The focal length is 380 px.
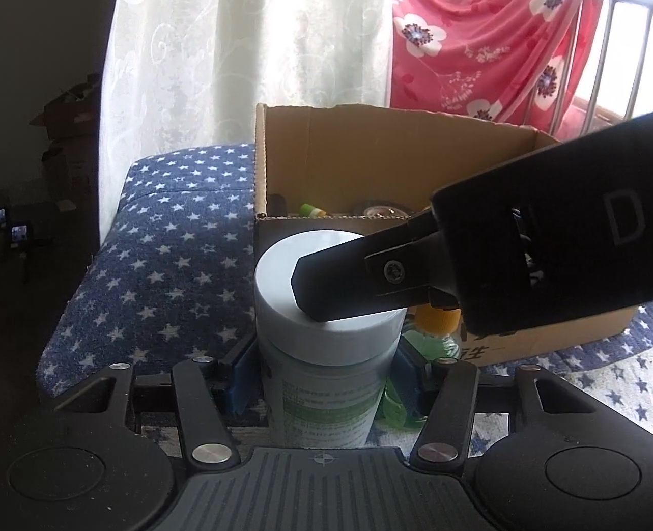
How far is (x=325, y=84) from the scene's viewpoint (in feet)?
3.206

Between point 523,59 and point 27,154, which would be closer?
point 523,59

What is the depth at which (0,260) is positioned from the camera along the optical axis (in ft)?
3.073

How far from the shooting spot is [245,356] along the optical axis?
115 millimetres

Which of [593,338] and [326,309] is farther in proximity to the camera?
[593,338]

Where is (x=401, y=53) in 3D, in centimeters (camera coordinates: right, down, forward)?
(28.2, -78.7, 125.2)

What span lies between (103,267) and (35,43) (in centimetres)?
167.7

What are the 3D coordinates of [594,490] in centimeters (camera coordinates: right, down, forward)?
(4.5, 3.8, 4.4)

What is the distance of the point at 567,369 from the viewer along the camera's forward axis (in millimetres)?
230

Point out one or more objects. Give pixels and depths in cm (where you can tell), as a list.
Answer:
- box (375, 162): 37.4 cm
- blue star-patterned cover (171, 249): 31.4 cm
- white screw cap (279, 287): 10.7 cm
- yellow cap (434, 322)

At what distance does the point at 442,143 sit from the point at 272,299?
0.323 meters

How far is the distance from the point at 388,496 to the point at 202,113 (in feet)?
2.136

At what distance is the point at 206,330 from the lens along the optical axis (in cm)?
24.8

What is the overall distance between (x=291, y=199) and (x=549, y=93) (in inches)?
46.10

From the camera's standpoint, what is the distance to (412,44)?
47.88 inches

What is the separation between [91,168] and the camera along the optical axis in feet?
3.569

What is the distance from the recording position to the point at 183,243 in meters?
0.322

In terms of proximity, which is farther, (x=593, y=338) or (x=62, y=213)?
(x=62, y=213)
